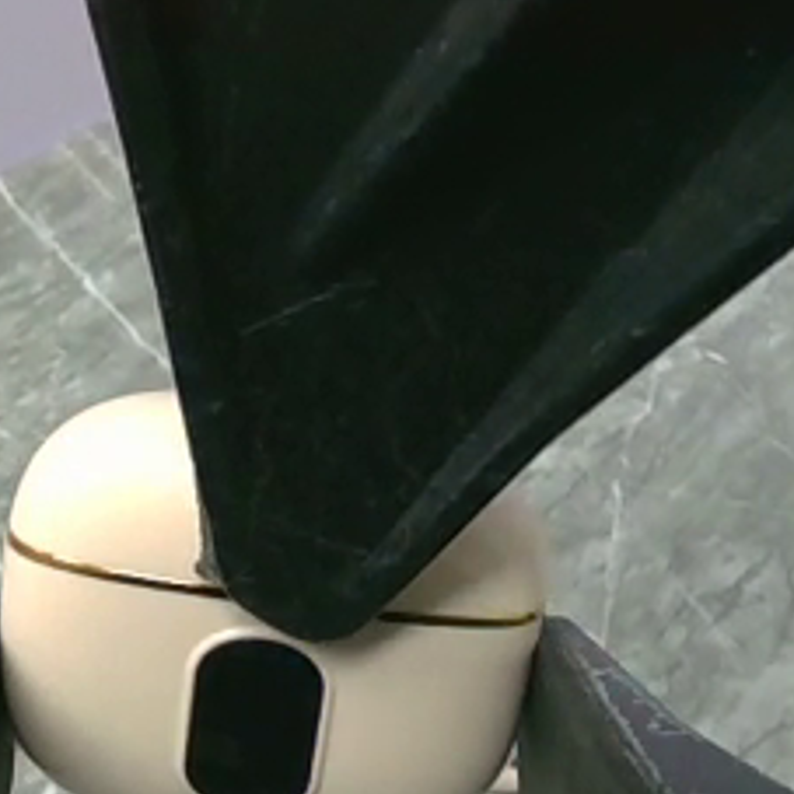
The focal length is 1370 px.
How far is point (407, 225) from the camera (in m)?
0.100
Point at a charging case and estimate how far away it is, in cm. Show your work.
Location: (155, 697)
Edge pixels: (5, 568), (517, 696)
Size in pixels = sqrt((517 - 5)^2 + (696 - 568)^2) = 528 px
Actual size ≈ 5.0 cm
Depth = focal length * actual size / size in pixels = 1370 * 5.0 / 528 = 13.0 cm
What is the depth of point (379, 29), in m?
0.093
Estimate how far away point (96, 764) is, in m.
0.133
